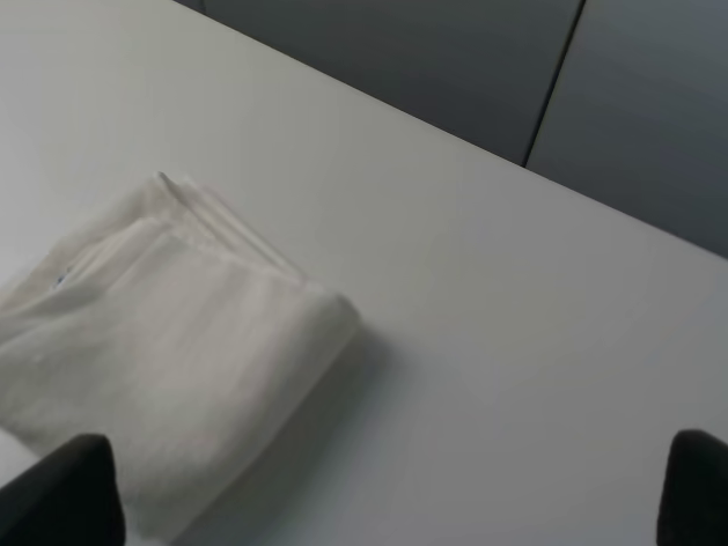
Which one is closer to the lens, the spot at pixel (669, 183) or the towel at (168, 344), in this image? the towel at (168, 344)
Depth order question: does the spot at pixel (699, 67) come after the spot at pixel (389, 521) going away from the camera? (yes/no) yes
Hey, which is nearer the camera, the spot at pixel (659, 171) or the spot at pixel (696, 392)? the spot at pixel (696, 392)
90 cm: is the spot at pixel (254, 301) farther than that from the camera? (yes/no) no
